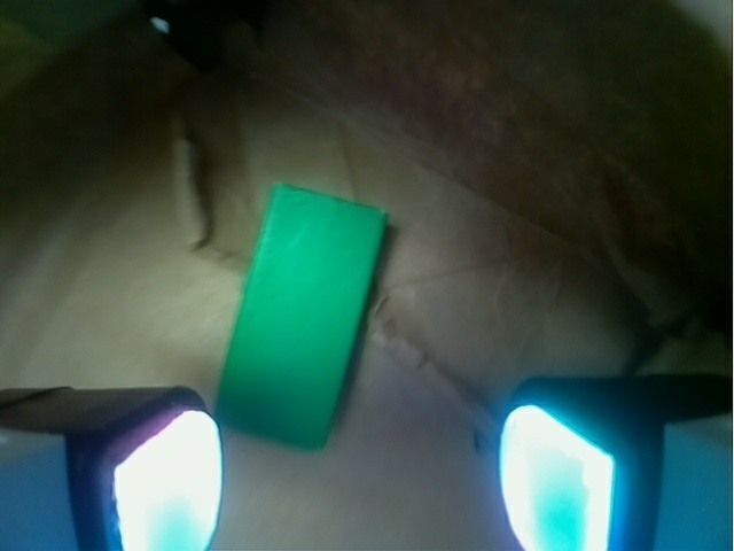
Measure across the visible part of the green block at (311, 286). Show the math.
Actual span ~ 6.3 cm
Edges: (269, 439), (336, 198)
Apparent span = sqrt((336 - 269)**2 + (439 - 198)**2) = 250 px
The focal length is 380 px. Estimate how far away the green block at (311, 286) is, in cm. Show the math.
Depth = focal length * actual span / apparent span = 380 * 6.3 / 250 = 9.6 cm
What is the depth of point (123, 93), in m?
0.110
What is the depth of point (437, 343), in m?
0.106
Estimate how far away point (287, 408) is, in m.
0.093
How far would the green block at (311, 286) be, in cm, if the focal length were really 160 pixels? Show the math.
Depth = focal length * actual span / apparent span = 160 * 6.3 / 250 = 4.0 cm
